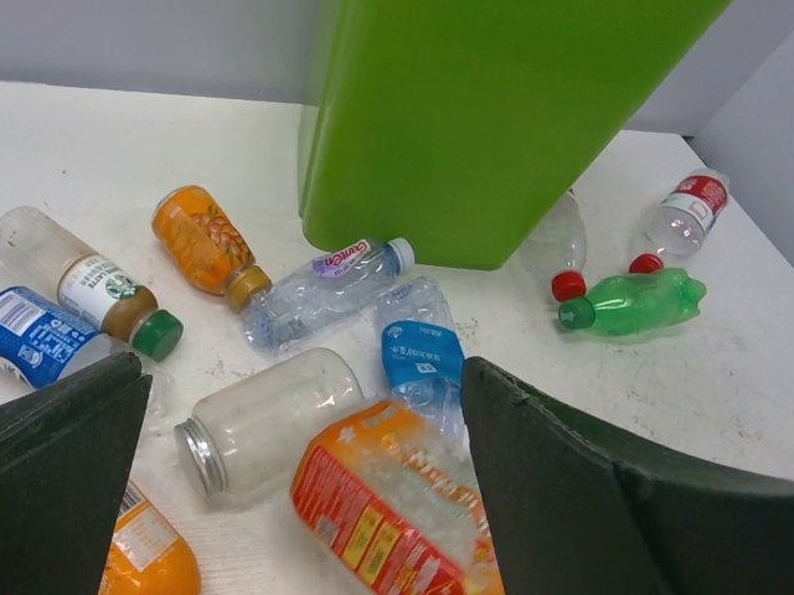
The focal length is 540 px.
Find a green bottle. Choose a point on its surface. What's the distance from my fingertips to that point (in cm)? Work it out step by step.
Where the fingertips would meet: at (299, 365), depth ≈ 14.9 cm
Green bottle: at (633, 304), depth ≈ 52.7 cm
Ahead = object depth − fingertip depth = 52.7 − 14.9 = 37.8 cm
Right of the fingertips ≈ 31.7 cm
Down from the fingertips ≈ -1.7 cm
Distance = √(ahead² + right² + down²) = √(37.8² + 31.7² + (-1.7)²) = 49.4 cm
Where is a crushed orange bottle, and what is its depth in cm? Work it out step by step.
Position in the image: (206, 244)
Edges: (168, 194), (247, 302)
Span in the image = √((247 − 168)² + (302 − 194)²) = 134 px
Physical span ≈ 11.8 cm
Depth = focal length × physical span ÷ span in the image = 540 × 11.8 ÷ 134 = 47.6 cm
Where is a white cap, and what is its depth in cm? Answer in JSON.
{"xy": [403, 251], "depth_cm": 50.9}
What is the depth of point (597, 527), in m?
0.07
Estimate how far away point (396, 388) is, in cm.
42.4
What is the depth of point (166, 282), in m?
0.49
